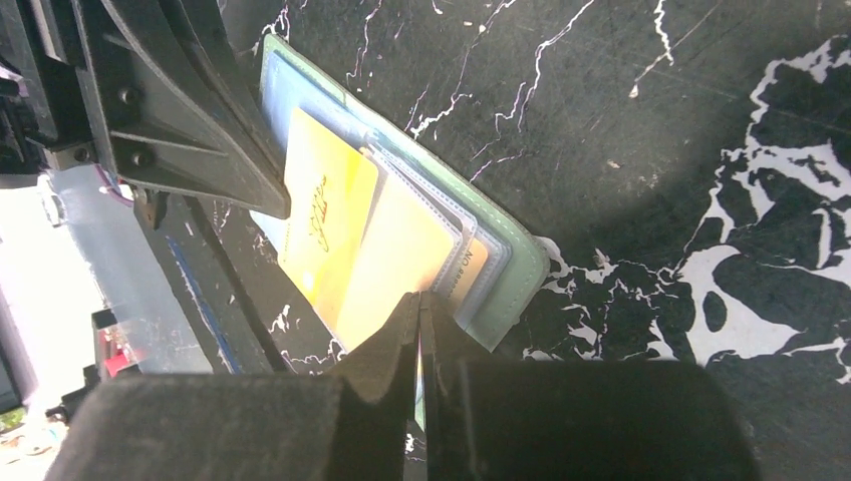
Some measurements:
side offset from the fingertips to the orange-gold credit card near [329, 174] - left: 1.2 inches
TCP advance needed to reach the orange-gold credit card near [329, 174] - 2.0 inches
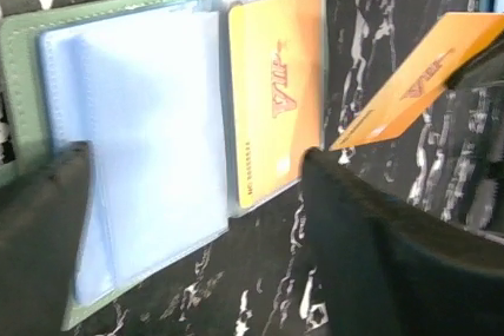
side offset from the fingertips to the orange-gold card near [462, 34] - right: 4.4 inches
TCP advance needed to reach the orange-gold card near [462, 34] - 2.9 inches
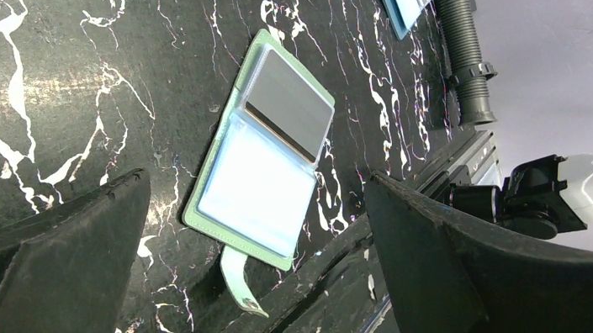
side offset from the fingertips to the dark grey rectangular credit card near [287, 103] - right: 0.9 inches
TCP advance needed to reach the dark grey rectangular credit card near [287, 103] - 4.6 inches
